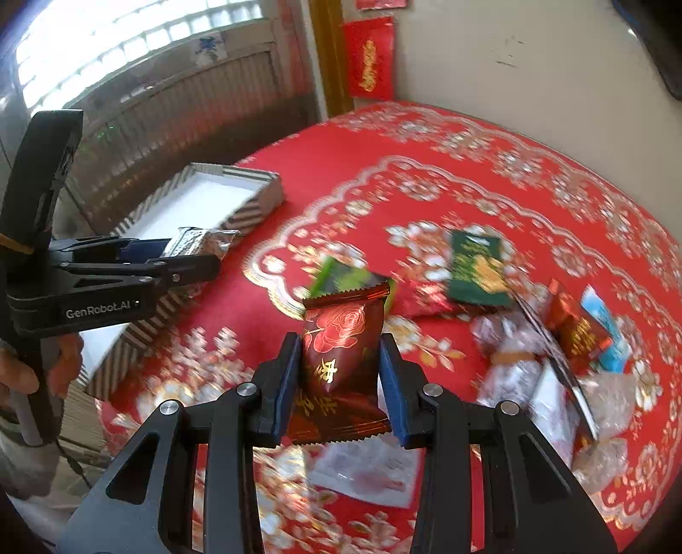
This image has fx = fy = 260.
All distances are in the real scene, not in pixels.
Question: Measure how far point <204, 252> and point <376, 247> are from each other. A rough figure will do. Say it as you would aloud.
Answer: Fifteen centimetres.

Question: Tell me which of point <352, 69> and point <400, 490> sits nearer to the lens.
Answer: Point <400, 490>.

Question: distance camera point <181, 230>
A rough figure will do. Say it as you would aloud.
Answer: Eighteen centimetres.

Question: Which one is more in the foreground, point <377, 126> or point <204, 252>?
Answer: Point <204, 252>.

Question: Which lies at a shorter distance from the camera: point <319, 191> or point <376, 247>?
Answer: Point <376, 247>.

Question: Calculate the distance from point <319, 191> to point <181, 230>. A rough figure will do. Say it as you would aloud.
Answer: Eighteen centimetres.

